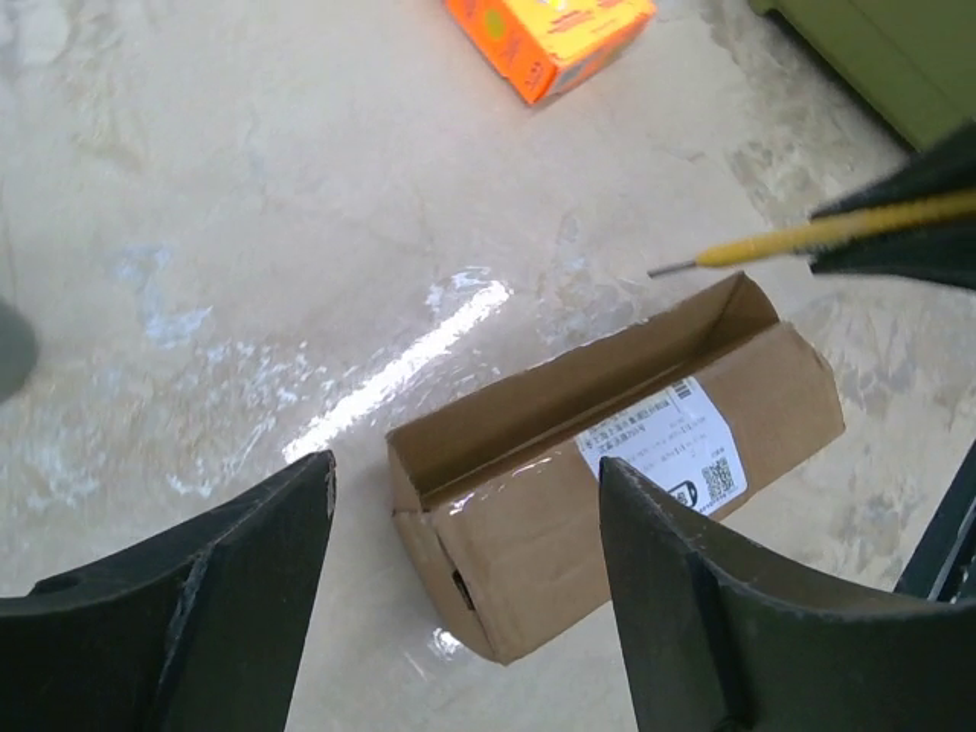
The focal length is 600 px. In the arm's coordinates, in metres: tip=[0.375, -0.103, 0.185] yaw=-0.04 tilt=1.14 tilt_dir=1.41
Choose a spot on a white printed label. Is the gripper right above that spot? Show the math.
White printed label: at (673, 435)
Going straight down, the gripper lands at: (402, 500)
Error right in the image: about 0.122 m
Error up in the image: about 0.032 m
Image right, in the arm's axes = (cos(yaw), sin(yaw)) = (cos(-0.04), sin(-0.04)) = (0.999, -0.040)
Image up, in the arm's axes = (-sin(yaw), cos(yaw)) = (0.040, 0.999)
Move = error right * image right + error up * image up = 0.122 * (0.999, -0.040) + 0.032 * (0.040, 0.999) = (0.123, 0.027) m
Target = tip + move = (0.375, -0.103) + (0.123, 0.027) = (0.498, -0.076) m
Length of the move = sqrt(0.123^2 + 0.027^2) = 0.126 m
Lined up (within 0.02 m)? 0.126 >= 0.02, so no
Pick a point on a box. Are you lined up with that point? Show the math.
Box: at (496, 519)
Going straight down, the gripper lands at: (402, 500)
Error right in the image: about 0.036 m
Error up in the image: about -0.008 m
Image right, in the arm's axes = (cos(yaw), sin(yaw)) = (cos(-0.04), sin(-0.04)) = (0.999, -0.040)
Image up, in the arm's axes = (-sin(yaw), cos(yaw)) = (0.040, 0.999)
Move = error right * image right + error up * image up = 0.036 * (0.999, -0.040) + (-0.008) * (0.040, 0.999) = (0.036, -0.009) m
Target = tip + move = (0.375, -0.103) + (0.036, -0.009) = (0.411, -0.112) m
Length of the move = sqrt(0.036^2 + (-0.009)^2) = 0.037 m
Lined up (within 0.02 m)? 0.037 >= 0.02, so no
